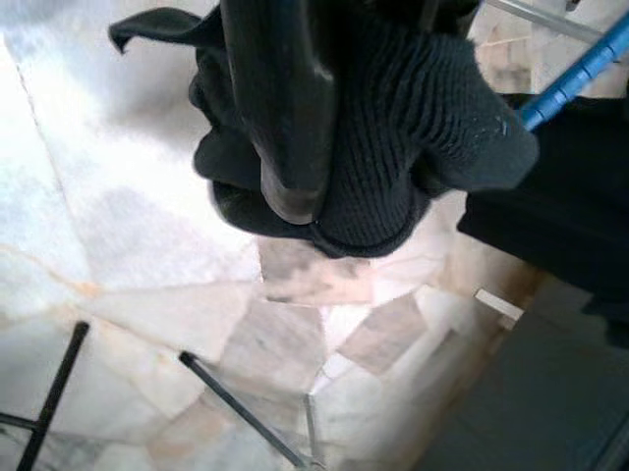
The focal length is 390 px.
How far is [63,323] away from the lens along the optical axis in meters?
0.703

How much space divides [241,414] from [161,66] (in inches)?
26.38

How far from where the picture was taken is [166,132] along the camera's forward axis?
2.291 ft

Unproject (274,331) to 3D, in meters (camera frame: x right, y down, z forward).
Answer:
(-0.098, 0.218, 0.954)

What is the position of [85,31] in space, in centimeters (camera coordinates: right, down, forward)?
(-34.6, -31.7, 59.1)

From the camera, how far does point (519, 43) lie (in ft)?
3.593

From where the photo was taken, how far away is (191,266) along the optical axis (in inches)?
31.30

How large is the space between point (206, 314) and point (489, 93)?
33.05 inches

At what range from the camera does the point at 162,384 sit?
33.33 inches

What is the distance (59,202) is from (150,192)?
0.472ft

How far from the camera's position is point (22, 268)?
0.648m

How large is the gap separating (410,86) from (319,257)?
0.889m

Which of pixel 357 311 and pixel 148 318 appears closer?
pixel 148 318

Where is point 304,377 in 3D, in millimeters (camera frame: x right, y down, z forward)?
(-29, 366, 1059)

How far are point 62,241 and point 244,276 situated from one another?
0.347 m

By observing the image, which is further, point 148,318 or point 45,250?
point 148,318

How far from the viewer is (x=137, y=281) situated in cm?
74.8

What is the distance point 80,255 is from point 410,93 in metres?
0.756

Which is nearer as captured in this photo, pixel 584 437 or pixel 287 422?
pixel 584 437

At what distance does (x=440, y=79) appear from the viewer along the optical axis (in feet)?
0.209

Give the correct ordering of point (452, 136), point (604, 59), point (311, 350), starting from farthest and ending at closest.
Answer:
1. point (311, 350)
2. point (604, 59)
3. point (452, 136)

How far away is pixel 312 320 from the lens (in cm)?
100.5

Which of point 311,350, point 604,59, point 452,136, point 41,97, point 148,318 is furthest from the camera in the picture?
point 311,350
